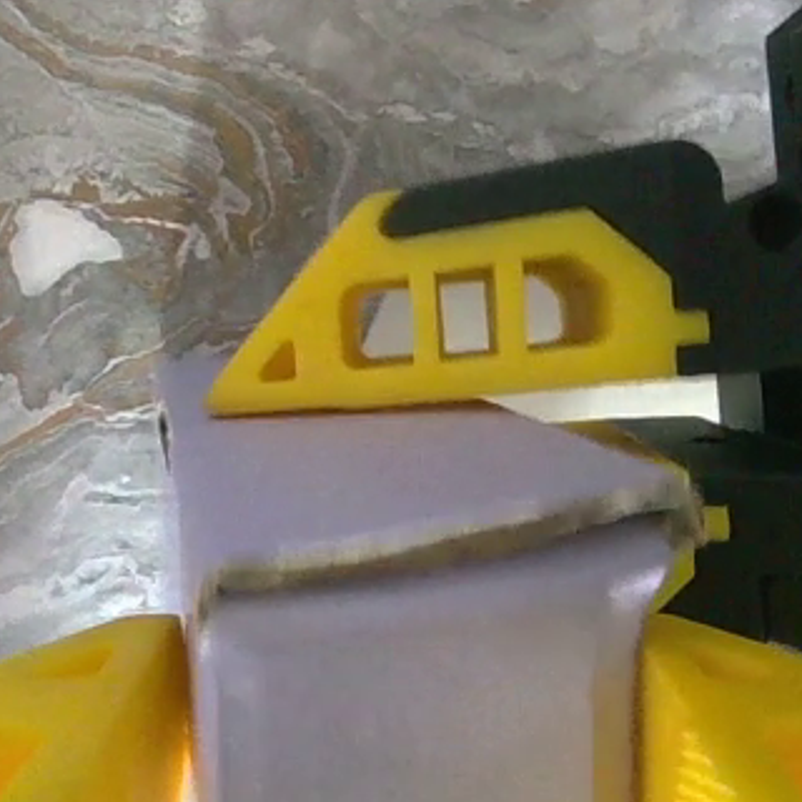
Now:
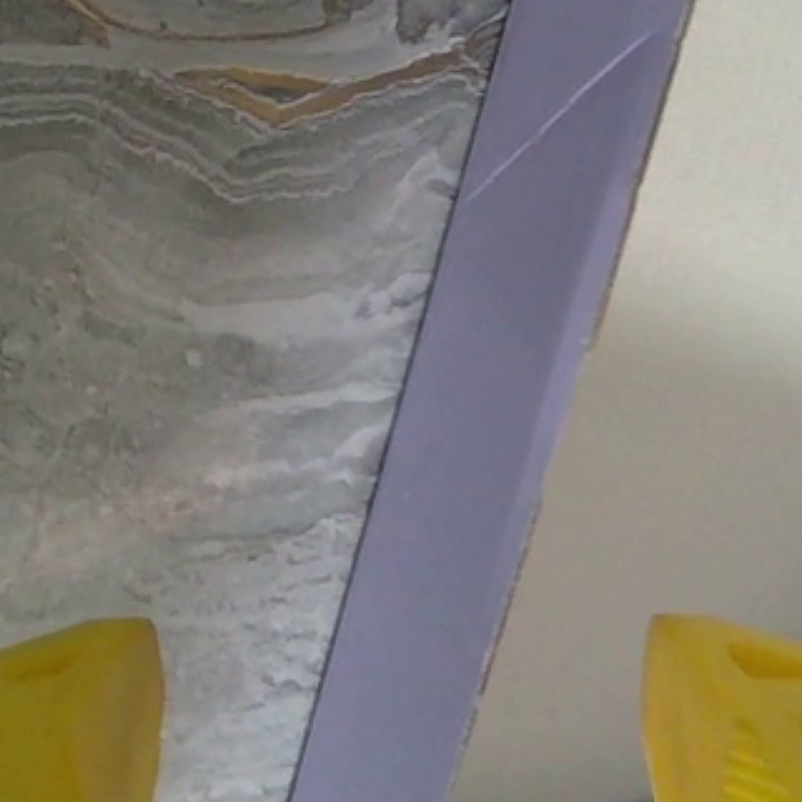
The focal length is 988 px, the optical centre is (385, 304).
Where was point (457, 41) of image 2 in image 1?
[76, 396]
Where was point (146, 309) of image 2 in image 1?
out of view
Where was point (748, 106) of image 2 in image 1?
hidden
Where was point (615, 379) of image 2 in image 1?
hidden
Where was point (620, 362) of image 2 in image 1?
hidden
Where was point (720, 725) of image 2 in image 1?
on the gripper
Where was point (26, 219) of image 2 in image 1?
out of view
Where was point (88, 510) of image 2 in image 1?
out of view
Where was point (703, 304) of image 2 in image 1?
hidden
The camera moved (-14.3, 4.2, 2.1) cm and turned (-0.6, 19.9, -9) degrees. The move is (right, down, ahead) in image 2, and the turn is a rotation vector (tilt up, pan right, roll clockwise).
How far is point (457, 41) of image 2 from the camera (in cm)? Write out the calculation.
Same point in image 1: (76, 396)
Lens distortion: small
Corrected for the turn = (76, 396) rotated by (0.6, -19.9, 9) degrees = (-378, 313)
Parallax in x = -378 - 457 = -835 px
Pixels from centre = -378 - 385 = -763 px
Depth = (focal length * move right - pixels from centre * move ahead) / parallax = (988 * (-14.3) - (-763) * 2.1) / (-835) = (-14128.4 - (-1602.3)) / (-835) = -12526.1 / (-835) = 15.0 cm
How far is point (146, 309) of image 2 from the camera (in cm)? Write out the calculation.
Same point in image 1: out of view, so can't triangulate
Depth by eye ~ 13.6 cm
